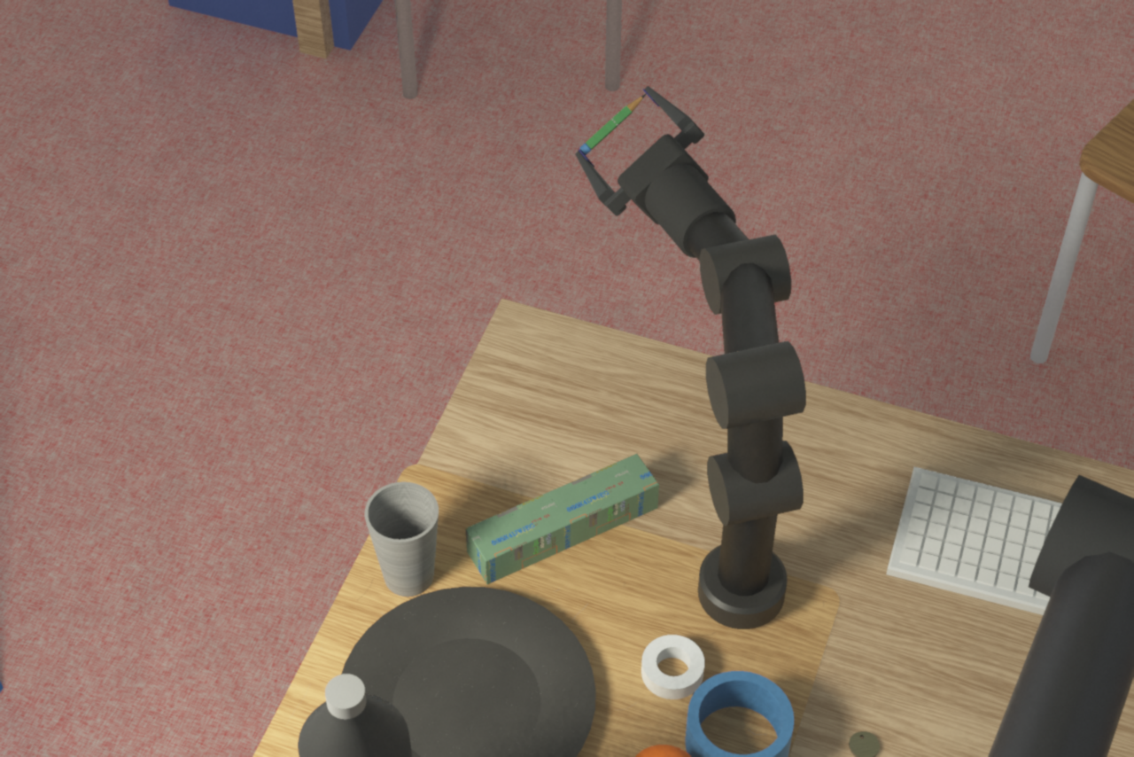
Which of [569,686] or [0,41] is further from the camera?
[0,41]

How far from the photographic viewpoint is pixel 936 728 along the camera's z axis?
71.10 inches

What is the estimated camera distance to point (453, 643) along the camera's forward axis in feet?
6.098

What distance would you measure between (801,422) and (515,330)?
326 mm

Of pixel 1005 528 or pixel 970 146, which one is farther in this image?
pixel 970 146

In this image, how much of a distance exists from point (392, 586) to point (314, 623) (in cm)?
107.5

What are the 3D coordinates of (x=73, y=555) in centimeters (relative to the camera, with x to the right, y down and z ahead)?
(-76.1, 27.2, 300.9)

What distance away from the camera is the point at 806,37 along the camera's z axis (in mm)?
3765

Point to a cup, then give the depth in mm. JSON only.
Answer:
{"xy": [402, 521], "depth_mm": 1886}

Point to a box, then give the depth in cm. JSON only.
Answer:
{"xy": [562, 518], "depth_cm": 190.4}

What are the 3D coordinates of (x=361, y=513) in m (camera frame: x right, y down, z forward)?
(-0.321, 0.212, 3.057)

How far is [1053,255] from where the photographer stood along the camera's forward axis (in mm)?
3402

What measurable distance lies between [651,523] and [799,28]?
2038mm

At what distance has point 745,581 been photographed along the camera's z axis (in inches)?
72.31

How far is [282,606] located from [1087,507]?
69.98 inches

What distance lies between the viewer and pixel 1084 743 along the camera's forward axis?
4.115 feet

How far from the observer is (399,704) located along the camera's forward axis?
1.818 metres

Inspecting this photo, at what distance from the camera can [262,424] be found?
3170 mm

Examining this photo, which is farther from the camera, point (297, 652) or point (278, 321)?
point (278, 321)
